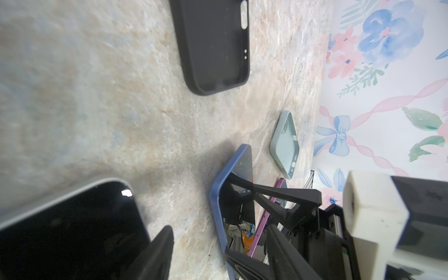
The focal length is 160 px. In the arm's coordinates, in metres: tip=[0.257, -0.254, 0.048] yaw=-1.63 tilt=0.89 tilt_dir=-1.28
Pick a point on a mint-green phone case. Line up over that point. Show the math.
Mint-green phone case: at (286, 145)
Spot straight below the gripper: (178, 208)
Offset right in the image ~ 0.246 m
Offset up in the image ~ 0.006 m
Image right, in the arm's axes = (cos(yaw), sin(yaw)) = (cos(-1.63), sin(-1.63)) = (-0.059, -0.998)
Image up, in the arm's axes = (-sin(yaw), cos(yaw)) = (0.998, -0.059)
Move = offset right * image right + offset up * image up = 0.246 * (-0.059, -0.998) + 0.006 * (0.998, -0.059) = (-0.009, -0.246) m
Target = tip + move = (0.257, -0.254) + (-0.009, -0.246) = (0.248, -0.500) m
Distance to move = sqrt((-0.009)**2 + (-0.246)**2) = 0.246 m
Lined up before the move (within 0.02 m)? 0.246 >= 0.02, so no
